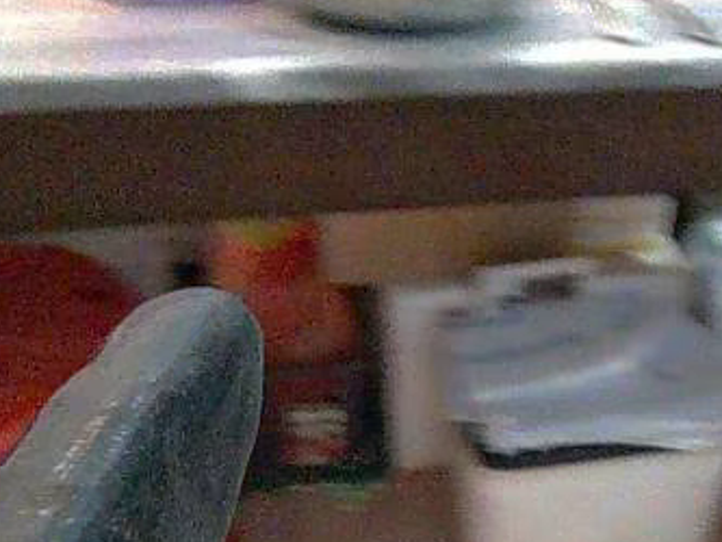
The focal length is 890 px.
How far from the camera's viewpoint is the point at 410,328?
1.072 m

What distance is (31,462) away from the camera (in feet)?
0.227

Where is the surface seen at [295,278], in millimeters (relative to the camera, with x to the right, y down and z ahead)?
(-75, 11, 1085)

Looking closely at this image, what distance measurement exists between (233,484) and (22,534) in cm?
3.4

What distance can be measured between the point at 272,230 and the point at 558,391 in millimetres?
395

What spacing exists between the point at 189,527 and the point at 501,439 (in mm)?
842

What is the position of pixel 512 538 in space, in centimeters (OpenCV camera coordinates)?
(17.5, 30.9, 98.8)

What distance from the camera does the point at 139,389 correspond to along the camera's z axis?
77 mm

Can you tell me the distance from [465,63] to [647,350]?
0.612 m

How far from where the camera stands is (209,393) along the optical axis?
8.4 centimetres

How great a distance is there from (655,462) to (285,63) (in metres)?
0.673

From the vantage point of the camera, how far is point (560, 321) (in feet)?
3.301

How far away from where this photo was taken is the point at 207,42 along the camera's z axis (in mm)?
474

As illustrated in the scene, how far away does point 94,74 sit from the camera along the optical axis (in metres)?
0.437

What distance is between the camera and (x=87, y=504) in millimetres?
65

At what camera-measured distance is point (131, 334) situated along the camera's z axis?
0.087 meters

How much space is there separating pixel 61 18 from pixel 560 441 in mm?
613

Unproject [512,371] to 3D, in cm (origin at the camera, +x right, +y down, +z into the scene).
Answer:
(16.5, 11.0, 93.5)
